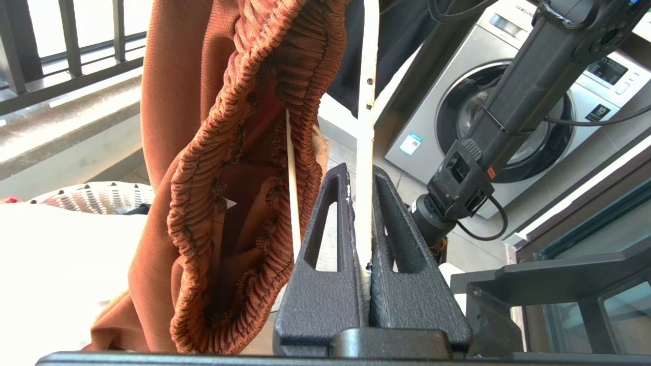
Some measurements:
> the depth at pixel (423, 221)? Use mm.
623
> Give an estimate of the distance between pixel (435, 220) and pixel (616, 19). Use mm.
382
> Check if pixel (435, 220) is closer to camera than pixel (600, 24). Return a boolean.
False
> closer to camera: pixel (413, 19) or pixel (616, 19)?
pixel (616, 19)
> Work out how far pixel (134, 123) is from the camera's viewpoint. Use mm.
971
